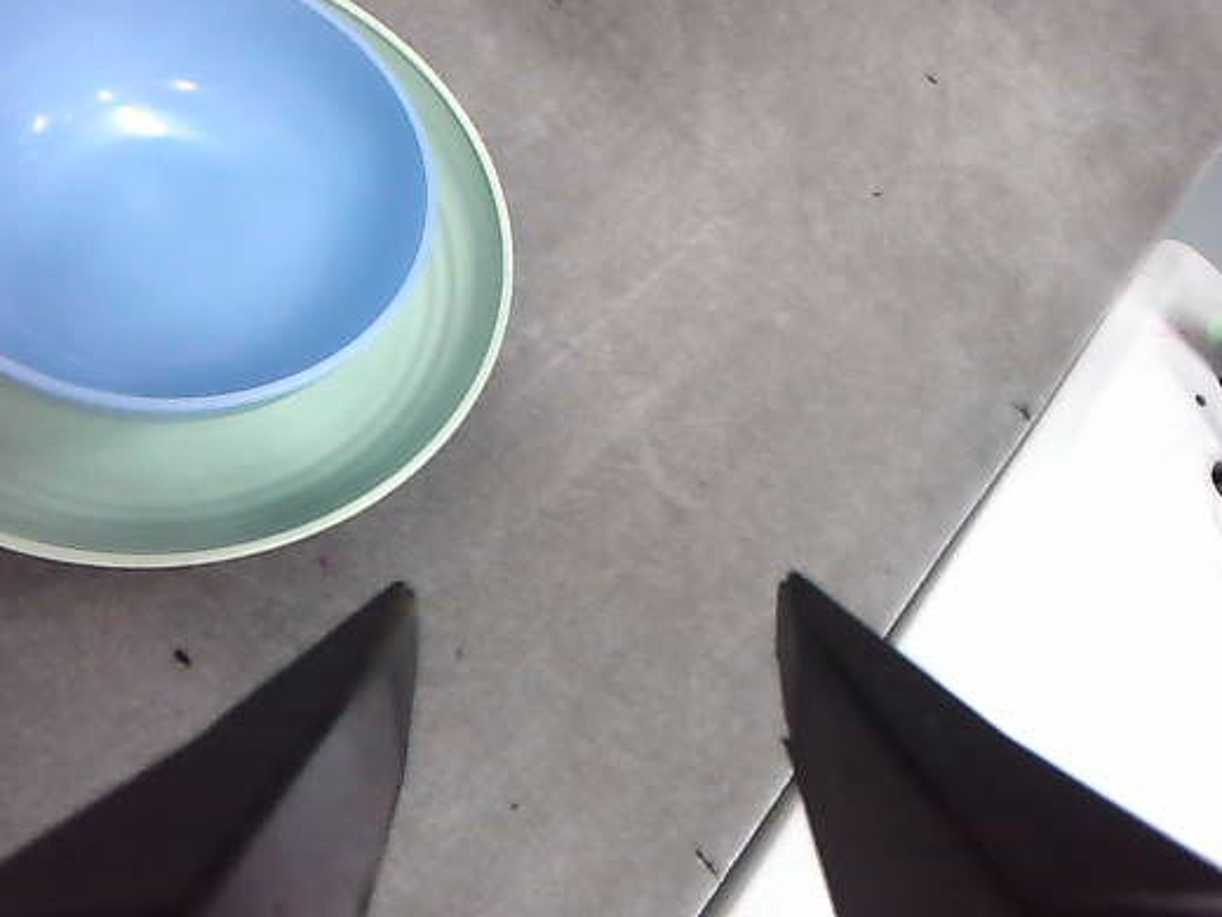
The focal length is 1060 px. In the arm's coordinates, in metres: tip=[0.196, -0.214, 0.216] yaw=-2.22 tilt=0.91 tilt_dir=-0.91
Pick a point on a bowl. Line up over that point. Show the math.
Bowl: at (137, 165)
Going straight down, the gripper lands at: (373, 807)
Offset right in the image ≈ -0.087 m
Offset up in the image ≈ 0.158 m
Image right, in the arm's axes = (cos(yaw), sin(yaw)) = (cos(-2.22), sin(-2.22)) = (-0.605, -0.797)
Image up, in the arm's axes = (-sin(yaw), cos(yaw)) = (0.797, -0.605)
Move = offset right × image right + offset up × image up = -0.087 × (-0.605, -0.797) + 0.158 × (0.797, -0.605) = (0.179, -0.026) m
Goal = tip + move = (0.196, -0.214) + (0.179, -0.026) = (0.375, -0.240) m
Distance to move = √(0.179² + (-0.026)²) = 0.181 m
Lined up before moving (within 0.02 m)? 0.181 ≥ 0.02, so no
